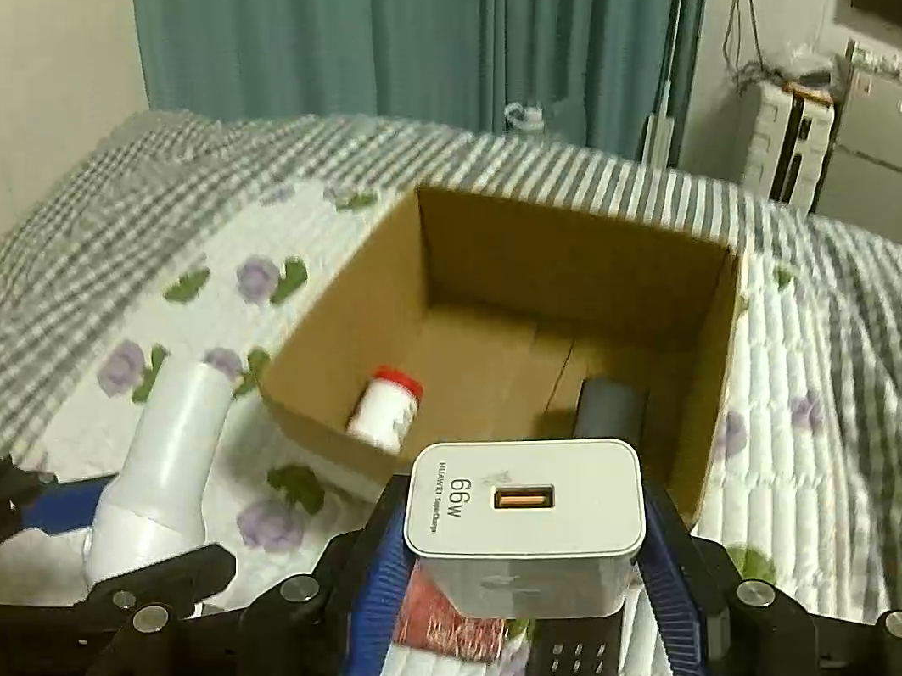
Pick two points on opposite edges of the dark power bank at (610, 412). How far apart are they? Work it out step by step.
Real size: about 4.1 cm
Edge pixels: (577, 404), (643, 420)
Apparent size = sqrt((643 - 577)^2 + (420 - 404)^2) = 68 px
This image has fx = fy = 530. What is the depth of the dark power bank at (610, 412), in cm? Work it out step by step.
Distance from the camera = focal length * real size / apparent size = 530 * 4.1 / 68 = 32.0 cm
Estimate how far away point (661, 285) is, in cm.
34.0
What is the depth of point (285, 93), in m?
1.160
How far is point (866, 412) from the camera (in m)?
0.314
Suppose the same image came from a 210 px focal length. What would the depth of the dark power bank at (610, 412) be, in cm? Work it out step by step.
Distance from the camera = focal length * real size / apparent size = 210 * 4.1 / 68 = 12.7 cm
